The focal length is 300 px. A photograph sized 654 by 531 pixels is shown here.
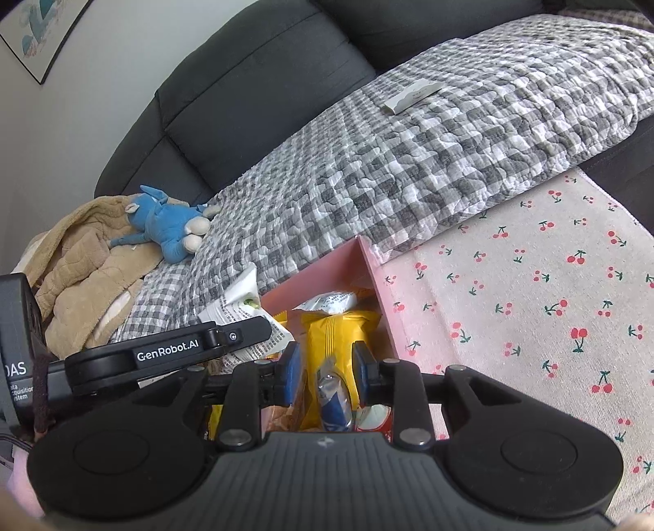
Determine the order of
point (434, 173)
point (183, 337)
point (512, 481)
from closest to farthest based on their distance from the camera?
1. point (512, 481)
2. point (183, 337)
3. point (434, 173)

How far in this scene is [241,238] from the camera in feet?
1.387

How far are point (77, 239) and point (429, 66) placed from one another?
3.535ft

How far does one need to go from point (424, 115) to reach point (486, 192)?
11.9 centimetres

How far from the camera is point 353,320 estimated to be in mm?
227

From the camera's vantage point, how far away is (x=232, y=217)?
0.575 metres

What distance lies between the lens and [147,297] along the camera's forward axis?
0.597 metres

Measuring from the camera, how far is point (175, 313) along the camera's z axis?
483mm

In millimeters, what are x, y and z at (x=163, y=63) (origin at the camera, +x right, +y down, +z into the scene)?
(-576, -768, 773)

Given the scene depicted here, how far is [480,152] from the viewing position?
0.243 metres

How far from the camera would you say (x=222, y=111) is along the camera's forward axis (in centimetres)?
69.8

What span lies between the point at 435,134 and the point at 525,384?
24.2cm

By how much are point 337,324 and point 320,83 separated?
0.652m

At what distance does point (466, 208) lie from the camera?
0.823 feet

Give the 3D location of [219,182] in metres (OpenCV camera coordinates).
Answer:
(-0.301, -0.271, 0.806)

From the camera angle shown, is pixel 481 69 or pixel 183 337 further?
pixel 481 69

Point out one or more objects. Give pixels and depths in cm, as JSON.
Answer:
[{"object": "beige blanket", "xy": [82, 262], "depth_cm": 70.5}, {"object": "yellow packet", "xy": [335, 331], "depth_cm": 22.3}, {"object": "cherry-print cloth", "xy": [531, 311], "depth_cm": 17.6}]

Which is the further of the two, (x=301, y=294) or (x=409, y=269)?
(x=301, y=294)
